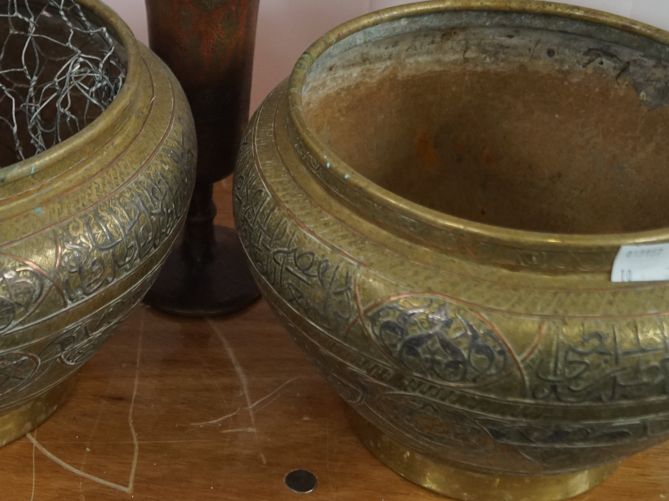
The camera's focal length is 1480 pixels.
- The vase foot @ x=472, y=480 — real length?
- approximately 14 centimeters
- Need depth of the vase foot @ x=472, y=480 from the camera.
- approximately 83 centimeters
